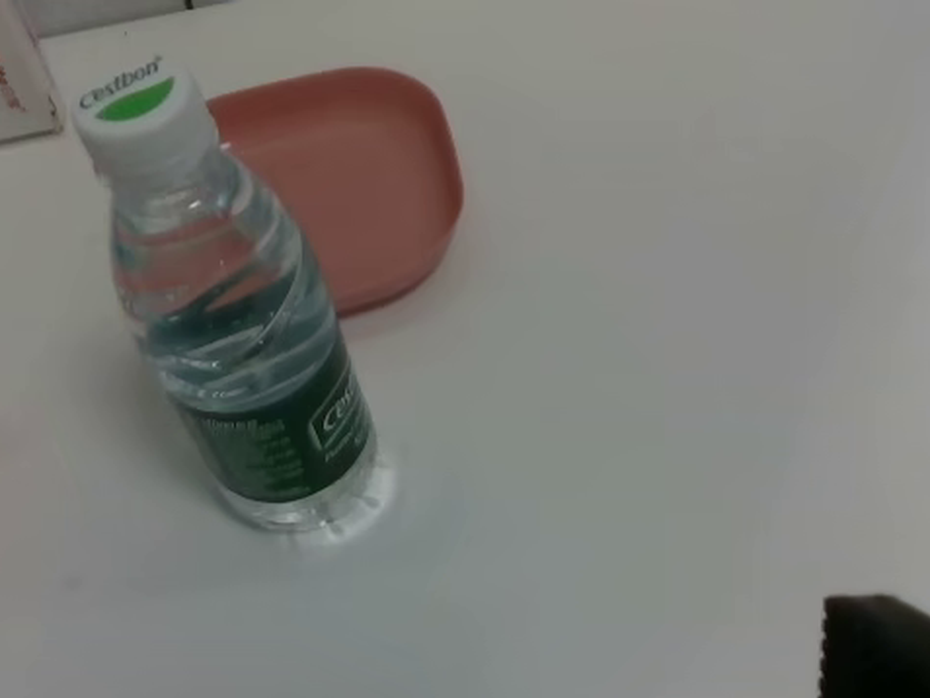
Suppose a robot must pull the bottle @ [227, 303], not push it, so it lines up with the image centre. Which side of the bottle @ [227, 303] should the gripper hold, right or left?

right

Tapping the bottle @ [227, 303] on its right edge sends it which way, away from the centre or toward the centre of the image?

away from the centre

